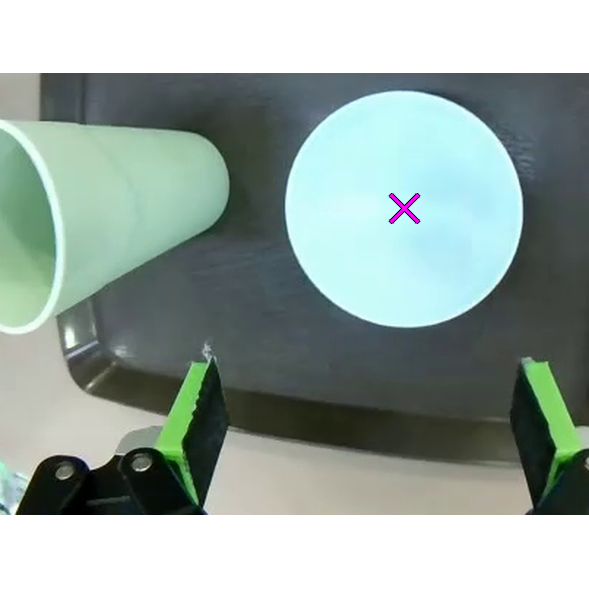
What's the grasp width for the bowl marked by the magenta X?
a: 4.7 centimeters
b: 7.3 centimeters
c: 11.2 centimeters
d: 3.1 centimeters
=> c: 11.2 centimeters
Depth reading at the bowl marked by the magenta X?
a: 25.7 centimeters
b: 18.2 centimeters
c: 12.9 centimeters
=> a: 25.7 centimeters
